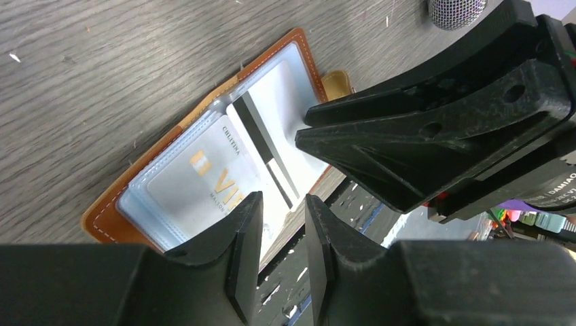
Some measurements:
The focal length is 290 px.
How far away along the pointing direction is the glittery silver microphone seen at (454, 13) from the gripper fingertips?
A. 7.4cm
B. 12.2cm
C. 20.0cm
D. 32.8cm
C
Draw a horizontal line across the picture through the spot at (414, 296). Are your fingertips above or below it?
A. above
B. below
A
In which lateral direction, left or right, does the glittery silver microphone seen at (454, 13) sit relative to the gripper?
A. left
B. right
B
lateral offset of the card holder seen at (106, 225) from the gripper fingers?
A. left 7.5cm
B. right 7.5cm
A
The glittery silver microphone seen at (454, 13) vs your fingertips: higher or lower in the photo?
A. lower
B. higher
B
